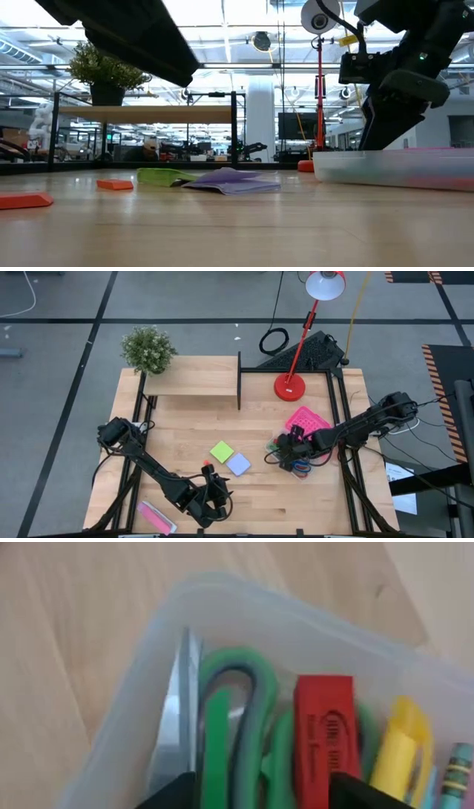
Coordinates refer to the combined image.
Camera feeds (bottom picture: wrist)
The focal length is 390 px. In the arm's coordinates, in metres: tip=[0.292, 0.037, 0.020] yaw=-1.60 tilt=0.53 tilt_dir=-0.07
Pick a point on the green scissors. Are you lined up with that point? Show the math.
Green scissors: pixel (242, 762)
Going straight down, the gripper lands at: (256, 785)
Error right in the picture ~ -0.005 m
Error up in the picture ~ 0.008 m
Picture right, in the arm's axes = (cos(yaw), sin(yaw)) = (cos(-1.60), sin(-1.60)) = (-0.029, -1.000)
Picture up, in the arm's axes = (-sin(yaw), cos(yaw)) = (1.000, -0.029)
Move = error right * picture right + error up * picture up = -0.005 * (-0.029, -1.000) + 0.008 * (1.000, -0.029) = (0.008, 0.005) m
Goal = tip + move = (0.292, 0.037) + (0.008, 0.005) = (0.300, 0.042) m
Distance to move = sqrt(0.008**2 + 0.005**2) = 0.009 m
Lined up (within 0.02 m)? 0.009 < 0.02, so yes
